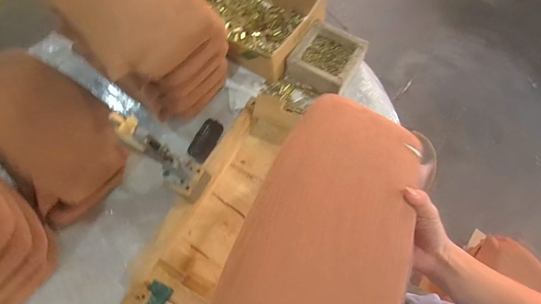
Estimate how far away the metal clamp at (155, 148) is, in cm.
53.7
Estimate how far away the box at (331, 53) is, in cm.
83.3
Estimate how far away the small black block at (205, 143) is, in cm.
76.2
